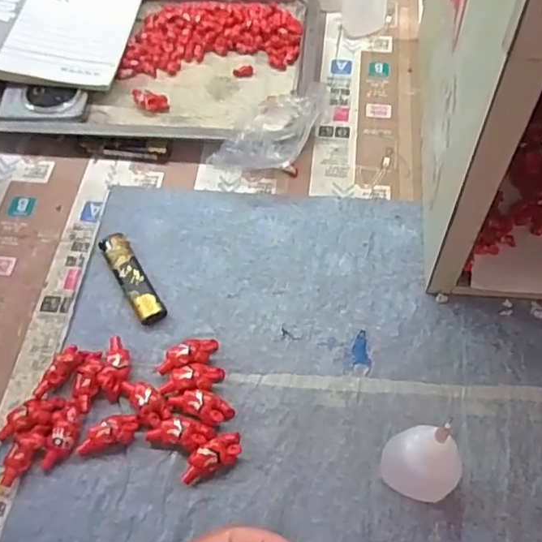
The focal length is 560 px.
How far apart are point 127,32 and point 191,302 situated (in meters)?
0.288

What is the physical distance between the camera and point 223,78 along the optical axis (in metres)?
0.537

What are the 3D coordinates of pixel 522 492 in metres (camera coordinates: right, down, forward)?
(0.159, 0.140, 0.339)

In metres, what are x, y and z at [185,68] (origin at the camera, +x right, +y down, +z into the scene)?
(-0.079, -0.193, 0.548)

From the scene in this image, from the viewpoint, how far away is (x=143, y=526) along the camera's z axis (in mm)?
349

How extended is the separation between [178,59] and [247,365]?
317 mm

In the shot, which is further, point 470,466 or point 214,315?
point 214,315

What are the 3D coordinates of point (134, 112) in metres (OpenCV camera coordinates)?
(-0.121, -0.143, 0.524)

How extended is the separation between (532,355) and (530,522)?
110 millimetres

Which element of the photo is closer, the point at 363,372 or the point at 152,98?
the point at 363,372

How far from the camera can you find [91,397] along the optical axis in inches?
15.23

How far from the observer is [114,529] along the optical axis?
1.143 feet

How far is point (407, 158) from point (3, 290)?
338 millimetres

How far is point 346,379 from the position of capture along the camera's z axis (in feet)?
1.262

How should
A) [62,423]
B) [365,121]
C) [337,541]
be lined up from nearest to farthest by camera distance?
[337,541], [62,423], [365,121]

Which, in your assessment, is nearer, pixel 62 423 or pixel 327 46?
pixel 62 423

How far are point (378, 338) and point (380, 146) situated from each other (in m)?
0.182

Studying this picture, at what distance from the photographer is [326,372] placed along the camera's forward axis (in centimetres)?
38.8

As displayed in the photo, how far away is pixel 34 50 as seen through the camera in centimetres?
53.1

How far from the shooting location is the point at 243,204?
1.531 ft

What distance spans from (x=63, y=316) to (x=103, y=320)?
0.105 ft

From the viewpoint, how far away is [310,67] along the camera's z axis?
0.516 metres

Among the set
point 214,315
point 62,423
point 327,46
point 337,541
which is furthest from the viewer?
point 327,46
